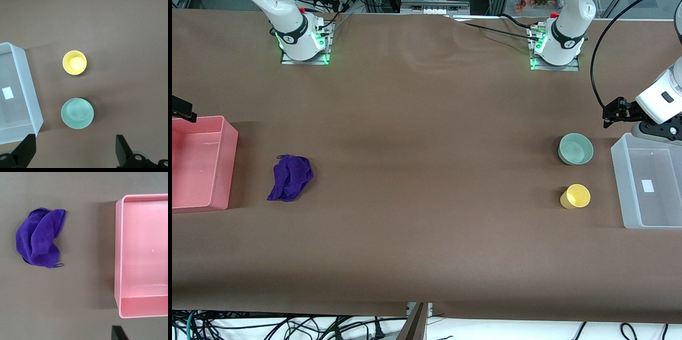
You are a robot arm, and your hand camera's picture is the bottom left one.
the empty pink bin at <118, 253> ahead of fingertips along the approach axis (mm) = 354
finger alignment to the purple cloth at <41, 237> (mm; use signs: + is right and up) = [-59, 76]
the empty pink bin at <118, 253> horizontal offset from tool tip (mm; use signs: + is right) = 144
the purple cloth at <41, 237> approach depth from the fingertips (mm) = 343
